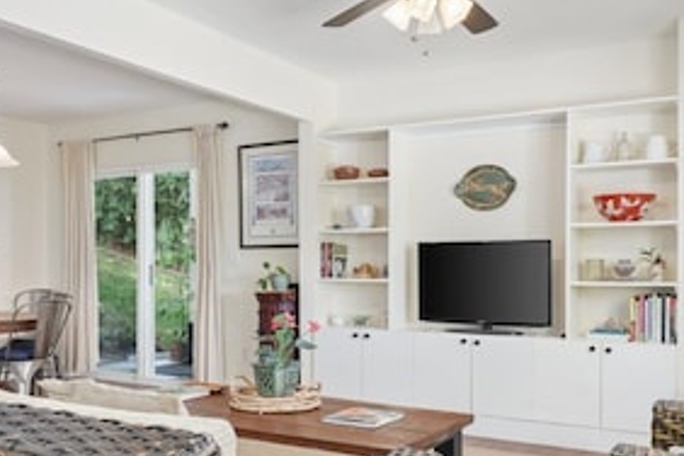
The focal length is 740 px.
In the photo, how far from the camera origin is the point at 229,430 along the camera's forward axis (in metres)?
1.60

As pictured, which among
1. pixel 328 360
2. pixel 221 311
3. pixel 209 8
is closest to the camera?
pixel 209 8

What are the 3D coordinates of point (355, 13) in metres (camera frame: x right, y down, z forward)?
(0.06, -0.95, 3.35)

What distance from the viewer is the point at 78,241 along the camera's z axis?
6907 mm

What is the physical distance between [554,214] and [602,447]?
154 centimetres

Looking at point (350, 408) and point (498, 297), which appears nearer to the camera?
point (350, 408)

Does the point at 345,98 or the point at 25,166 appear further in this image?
the point at 25,166

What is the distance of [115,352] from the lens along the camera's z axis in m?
6.84

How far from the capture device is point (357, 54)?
506cm

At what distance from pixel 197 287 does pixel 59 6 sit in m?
3.10

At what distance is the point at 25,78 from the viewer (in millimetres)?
5561

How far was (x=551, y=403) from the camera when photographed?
14.6 ft

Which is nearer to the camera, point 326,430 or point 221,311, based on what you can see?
point 326,430

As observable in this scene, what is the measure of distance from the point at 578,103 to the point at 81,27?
10.1 feet

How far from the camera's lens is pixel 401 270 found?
5.31 metres

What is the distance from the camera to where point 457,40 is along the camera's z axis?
4.73m

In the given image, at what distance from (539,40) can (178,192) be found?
3.43 metres

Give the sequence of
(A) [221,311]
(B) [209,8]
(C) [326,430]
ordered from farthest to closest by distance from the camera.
1. (A) [221,311]
2. (B) [209,8]
3. (C) [326,430]

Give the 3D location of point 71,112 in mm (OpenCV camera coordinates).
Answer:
(-2480, -1041, 6824)

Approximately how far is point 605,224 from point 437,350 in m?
1.32

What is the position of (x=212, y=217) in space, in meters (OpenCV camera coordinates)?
(-1.10, -0.08, 6.24)

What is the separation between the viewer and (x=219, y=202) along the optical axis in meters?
6.27

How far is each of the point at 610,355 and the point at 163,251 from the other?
4014 mm
